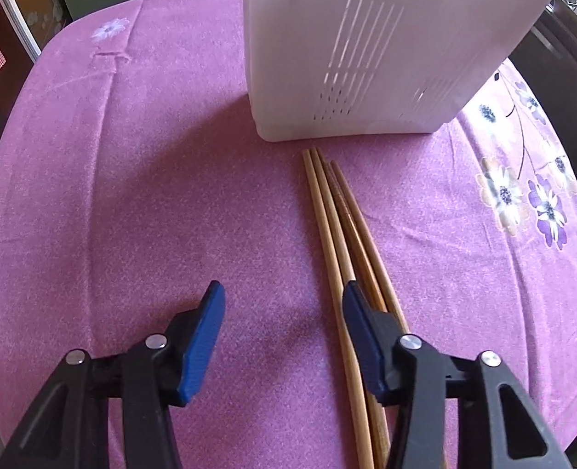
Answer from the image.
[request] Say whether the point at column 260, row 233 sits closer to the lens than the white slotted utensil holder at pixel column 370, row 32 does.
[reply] No.
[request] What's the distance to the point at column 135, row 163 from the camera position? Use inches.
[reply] 5.8 inches.
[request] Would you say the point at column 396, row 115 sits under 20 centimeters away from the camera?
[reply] Yes.
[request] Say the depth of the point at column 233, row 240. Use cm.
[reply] 14.0 centimeters.
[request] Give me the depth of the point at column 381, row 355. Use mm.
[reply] 77 millimeters.
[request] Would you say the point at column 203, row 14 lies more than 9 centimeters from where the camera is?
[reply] Yes.
